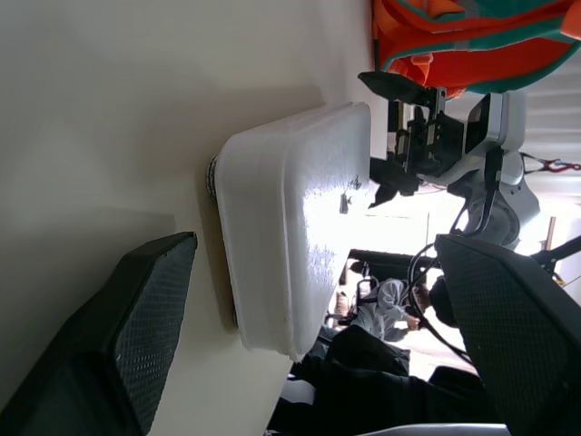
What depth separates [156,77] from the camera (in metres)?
0.093

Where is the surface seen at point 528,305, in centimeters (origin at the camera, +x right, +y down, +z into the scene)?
(4.4, 1.6, 6.5)

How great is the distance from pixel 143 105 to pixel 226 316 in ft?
0.272

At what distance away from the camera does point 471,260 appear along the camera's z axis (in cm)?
8.3

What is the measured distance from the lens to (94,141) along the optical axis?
80 millimetres

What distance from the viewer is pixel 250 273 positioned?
11.3cm

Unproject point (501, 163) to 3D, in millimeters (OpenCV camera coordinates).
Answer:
(168, -45, 283)

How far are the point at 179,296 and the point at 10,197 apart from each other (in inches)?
1.54

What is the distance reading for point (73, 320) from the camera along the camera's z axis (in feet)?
0.202

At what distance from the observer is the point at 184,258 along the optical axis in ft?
0.285

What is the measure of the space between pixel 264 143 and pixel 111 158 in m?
0.042

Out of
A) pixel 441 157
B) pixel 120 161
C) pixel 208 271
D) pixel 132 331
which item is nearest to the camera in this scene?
pixel 132 331

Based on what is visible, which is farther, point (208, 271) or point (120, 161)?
point (208, 271)

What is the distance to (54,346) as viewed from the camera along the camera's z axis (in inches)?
2.26

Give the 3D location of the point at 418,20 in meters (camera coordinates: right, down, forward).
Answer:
(0.135, -0.209, 0.372)

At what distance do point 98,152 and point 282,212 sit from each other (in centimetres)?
4.9

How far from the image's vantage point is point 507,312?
70mm

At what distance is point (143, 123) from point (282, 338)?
8.1 cm

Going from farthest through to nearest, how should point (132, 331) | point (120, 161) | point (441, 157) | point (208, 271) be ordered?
point (441, 157) > point (208, 271) > point (120, 161) > point (132, 331)

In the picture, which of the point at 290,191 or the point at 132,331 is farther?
the point at 290,191

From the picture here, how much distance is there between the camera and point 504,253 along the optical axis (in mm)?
76

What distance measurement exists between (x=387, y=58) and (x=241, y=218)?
39.2 centimetres
